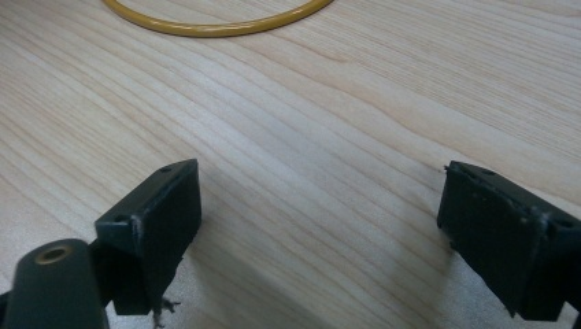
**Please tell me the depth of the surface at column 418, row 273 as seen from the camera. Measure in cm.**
Approx. 9.3 cm.

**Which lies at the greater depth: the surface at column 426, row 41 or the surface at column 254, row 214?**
The surface at column 426, row 41.

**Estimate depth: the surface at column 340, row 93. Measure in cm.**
Approx. 12.6 cm.

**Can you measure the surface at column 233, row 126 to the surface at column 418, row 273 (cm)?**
Approx. 8.4 cm.

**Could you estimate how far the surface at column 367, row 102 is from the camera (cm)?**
Approx. 12.4 cm.

